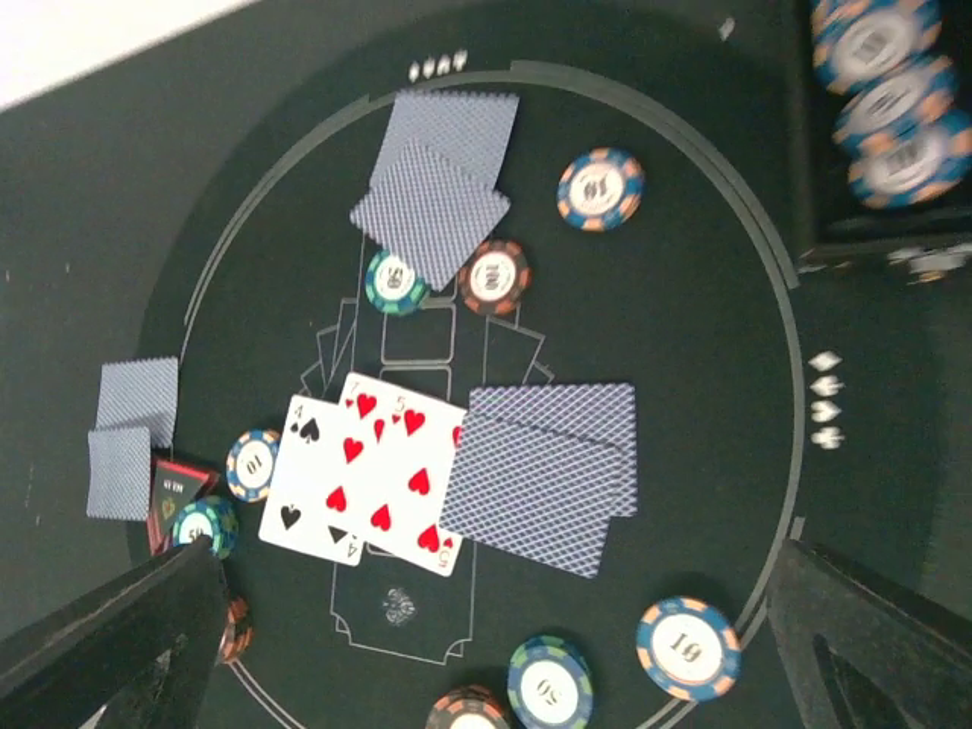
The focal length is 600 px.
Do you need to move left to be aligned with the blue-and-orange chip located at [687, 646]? no
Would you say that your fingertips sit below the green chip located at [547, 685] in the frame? No.
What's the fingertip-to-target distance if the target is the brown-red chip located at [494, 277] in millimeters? The brown-red chip located at [494, 277] is 235 mm away.
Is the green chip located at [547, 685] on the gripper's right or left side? Right, I think.
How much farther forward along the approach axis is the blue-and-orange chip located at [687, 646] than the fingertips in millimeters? That'd be 99 mm.
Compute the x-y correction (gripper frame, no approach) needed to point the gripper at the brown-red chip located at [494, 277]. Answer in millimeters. To line the gripper up with the brown-red chip located at [494, 277] in its own frame, it should move 1 mm to the right and 24 mm down.
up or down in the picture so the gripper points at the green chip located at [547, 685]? Down from the camera's view.
